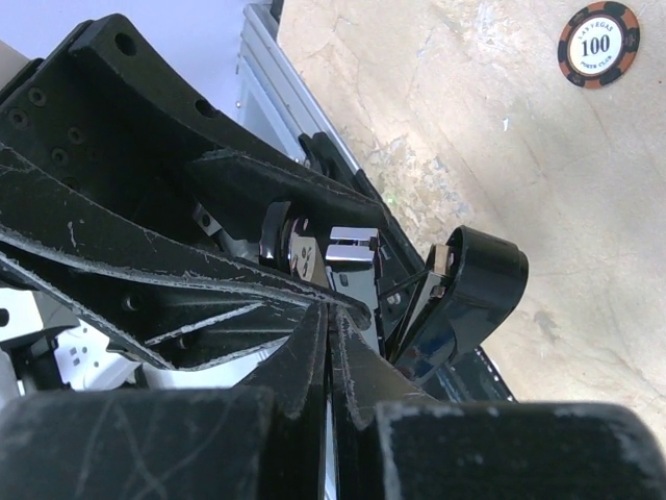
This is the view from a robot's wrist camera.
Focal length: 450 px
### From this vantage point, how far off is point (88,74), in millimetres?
I'd estimate 148 millimetres.

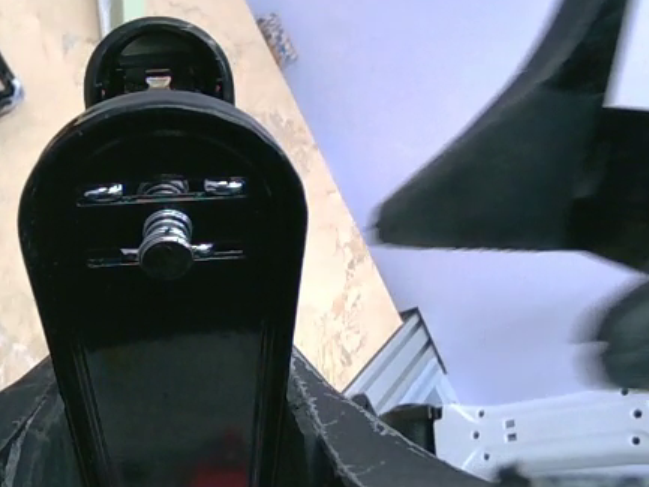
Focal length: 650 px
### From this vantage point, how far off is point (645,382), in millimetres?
I'd estimate 121 millimetres.

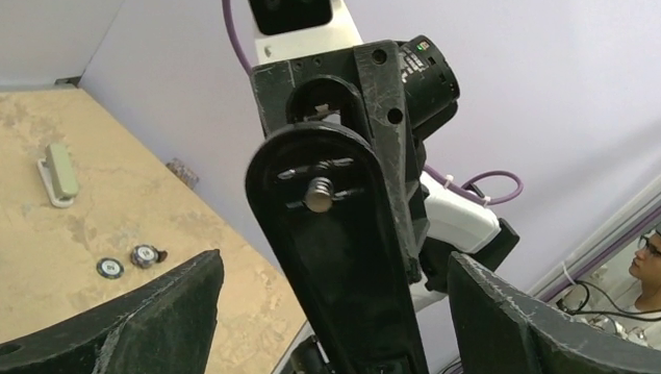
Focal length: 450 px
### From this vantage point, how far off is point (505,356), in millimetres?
I'd estimate 90 millimetres.

